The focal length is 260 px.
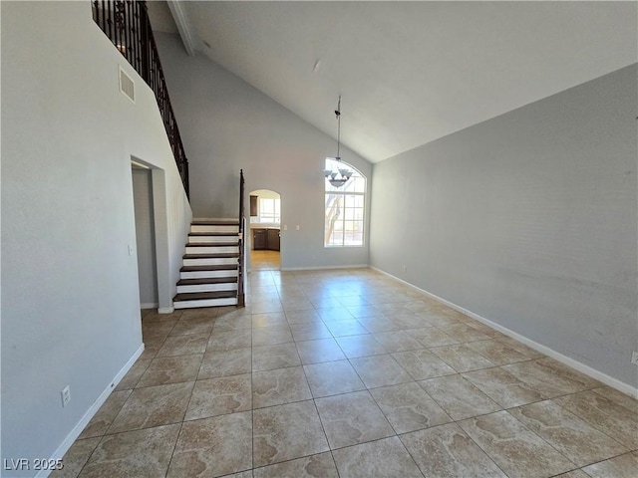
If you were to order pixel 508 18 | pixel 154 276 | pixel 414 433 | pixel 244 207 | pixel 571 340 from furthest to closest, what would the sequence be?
pixel 244 207 → pixel 154 276 → pixel 571 340 → pixel 508 18 → pixel 414 433

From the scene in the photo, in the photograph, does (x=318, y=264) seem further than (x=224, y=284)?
Yes

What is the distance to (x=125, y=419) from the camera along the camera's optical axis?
1962mm

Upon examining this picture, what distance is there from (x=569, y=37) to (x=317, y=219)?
5410mm

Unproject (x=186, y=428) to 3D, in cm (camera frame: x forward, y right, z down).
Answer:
(189, -95, 137)

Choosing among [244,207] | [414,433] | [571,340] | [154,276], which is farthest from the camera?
[244,207]

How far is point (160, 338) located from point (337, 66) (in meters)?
4.44

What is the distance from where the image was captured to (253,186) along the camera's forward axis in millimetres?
6566

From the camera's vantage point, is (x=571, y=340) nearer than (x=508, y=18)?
No

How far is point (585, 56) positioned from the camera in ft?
7.43

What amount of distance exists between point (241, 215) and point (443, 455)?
4.50 m

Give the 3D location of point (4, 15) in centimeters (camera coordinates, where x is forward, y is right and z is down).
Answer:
(129, -155, -110)

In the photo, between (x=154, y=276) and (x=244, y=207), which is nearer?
(x=154, y=276)

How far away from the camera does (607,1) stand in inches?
73.6

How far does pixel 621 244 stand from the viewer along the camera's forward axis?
7.58ft

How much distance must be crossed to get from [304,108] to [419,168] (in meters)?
2.94

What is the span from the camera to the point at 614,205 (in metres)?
2.34

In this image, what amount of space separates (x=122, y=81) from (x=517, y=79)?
400 centimetres

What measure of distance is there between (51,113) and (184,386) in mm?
2267

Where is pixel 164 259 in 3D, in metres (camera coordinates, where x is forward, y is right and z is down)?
(3.81, -2.25, 0.30)

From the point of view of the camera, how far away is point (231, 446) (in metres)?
1.75

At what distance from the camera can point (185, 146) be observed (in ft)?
20.5

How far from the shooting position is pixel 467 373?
8.46 feet
